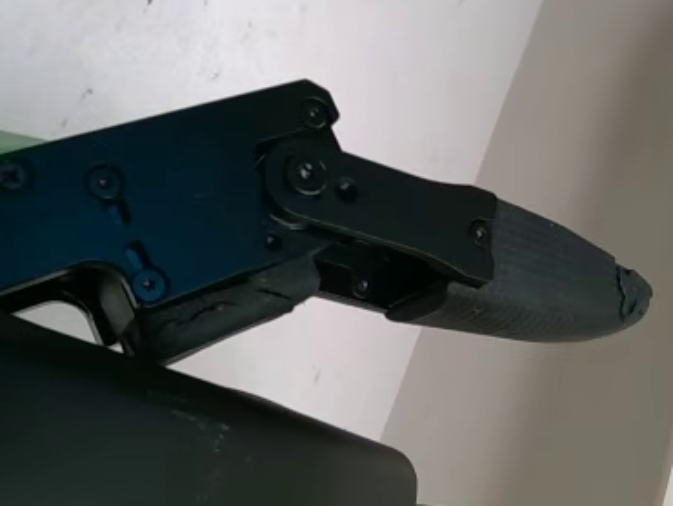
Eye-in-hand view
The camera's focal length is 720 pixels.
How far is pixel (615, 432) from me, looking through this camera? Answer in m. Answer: 0.700 m.
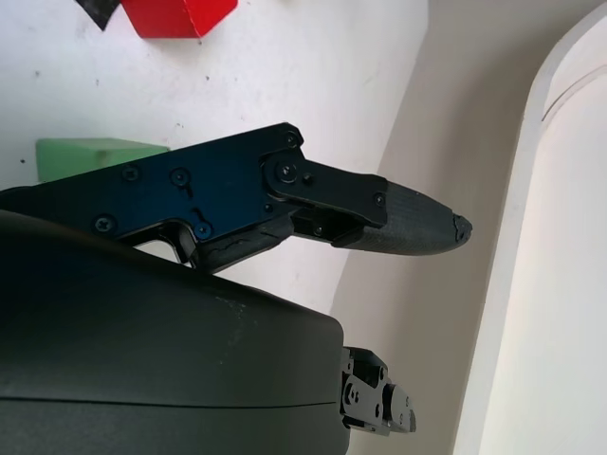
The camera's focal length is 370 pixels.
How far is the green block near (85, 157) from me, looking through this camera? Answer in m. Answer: 0.176 m.
